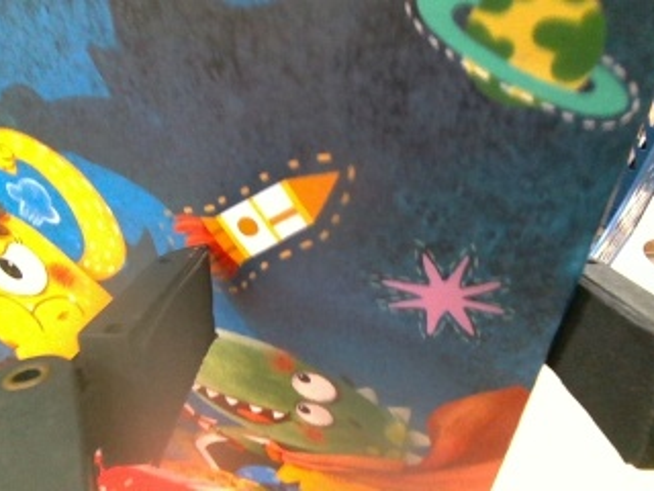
The surface at [385, 397] has a depth from the camera of 12 centimeters.
The estimated depth of the surface at [115, 449] from the camera is 7 centimeters.
The surface at [601, 144] sits 7 centimeters from the camera.
The vector from the surface at [601, 144] to the blue picture book at [358, 205] has a length of 4 centimeters.
